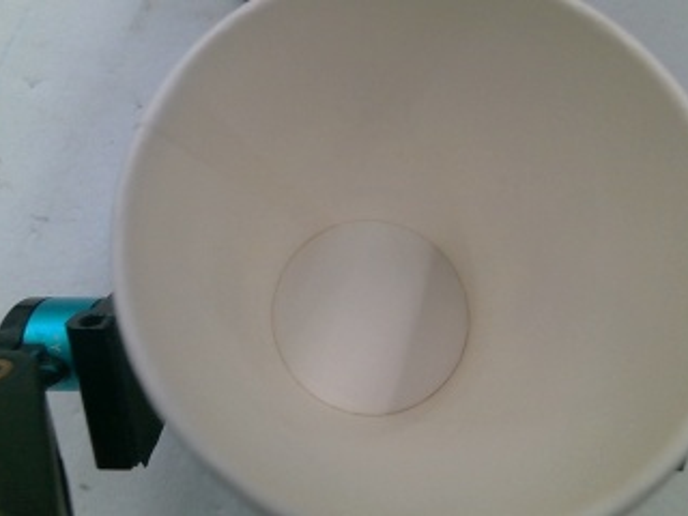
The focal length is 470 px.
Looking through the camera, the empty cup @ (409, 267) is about 13.2 cm away.
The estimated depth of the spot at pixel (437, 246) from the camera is 12.9 cm.
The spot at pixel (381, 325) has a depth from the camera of 12.7 cm.
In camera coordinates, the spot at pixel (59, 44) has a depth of 15.0 cm.
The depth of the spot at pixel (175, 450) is 11.5 cm.
